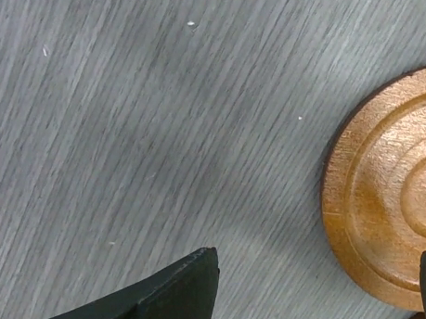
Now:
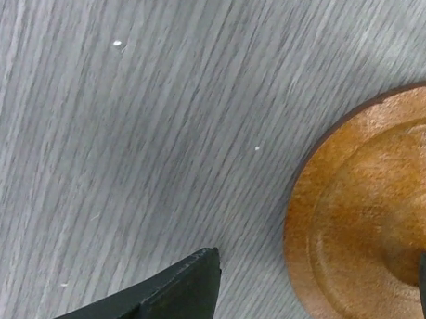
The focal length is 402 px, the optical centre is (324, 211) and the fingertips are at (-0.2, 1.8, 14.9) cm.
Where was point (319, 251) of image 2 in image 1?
[351, 203]
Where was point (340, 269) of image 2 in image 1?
[366, 221]
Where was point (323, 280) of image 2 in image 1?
[352, 230]
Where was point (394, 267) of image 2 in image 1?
[411, 221]
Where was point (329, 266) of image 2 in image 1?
[358, 218]
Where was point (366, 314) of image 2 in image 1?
[385, 264]
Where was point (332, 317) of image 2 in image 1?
[358, 264]
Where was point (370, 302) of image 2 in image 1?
[390, 253]
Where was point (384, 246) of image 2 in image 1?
[403, 203]
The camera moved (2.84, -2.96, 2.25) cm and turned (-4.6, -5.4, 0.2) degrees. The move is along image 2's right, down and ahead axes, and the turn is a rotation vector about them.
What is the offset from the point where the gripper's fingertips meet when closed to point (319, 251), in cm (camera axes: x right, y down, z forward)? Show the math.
In image 1: (351, 203)
Lens distortion: small
Corrected for the turn = (351, 203) rotated by (4.6, 5.4, -0.2) degrees = (390, 170)
Shift in y = 170 - 251 = -81 px
Pixels from centre = 170 - 211 = -41 px
Depth = (focal length * move down - pixels from centre * move ahead) / shift = (402 * (-2.96) - (-41) * 2.25) / (-81) = (-1189.92 - (-92.25)) / (-81) = -1097.67 / (-81) = 13.6 cm
Right of the camera = (x - centre x) * depth / focal length = (319 - 324) * 13.6 / 402 = -0.2 cm
Down from the camera = (y - centre y) * depth / focal length = (251 - 211) * 13.6 / 402 = 1.4 cm
Offset = (right, down, depth) - fingertips = (-0.2, 1.4, 13.6) - (-0.2, 1.8, 14.9) = (0.0, -0.4, -1.3) cm
Is that point where the fingertips would close? maybe
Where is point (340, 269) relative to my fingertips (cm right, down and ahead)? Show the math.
In image 1: (366, 221)
Lens distortion: small
Corrected for the turn = (366, 221) rotated by (4.6, 5.4, -0.2) degrees = (405, 188)
Shift in y = 188 - 269 = -81 px
Pixels from centre = 188 - 211 = -23 px
Depth = (focal length * move down - pixels from centre * move ahead) / shift = (402 * (-2.96) - (-23) * 2.25) / (-81) = (-1189.92 - (-51.75)) / (-81) = -1138.17 / (-81) = 14.1 cm
Right of the camera = (x - centre x) * depth / focal length = (340 - 324) * 14.1 / 402 = 0.6 cm
Down from the camera = (y - centre y) * depth / focal length = (269 - 211) * 14.1 / 402 = 2.0 cm
Offset = (right, down, depth) - fingertips = (0.6, 2.0, 14.1) - (-0.2, 1.8, 14.9) = (0.8, 0.2, -0.8) cm
Is that point where the fingertips would close? yes
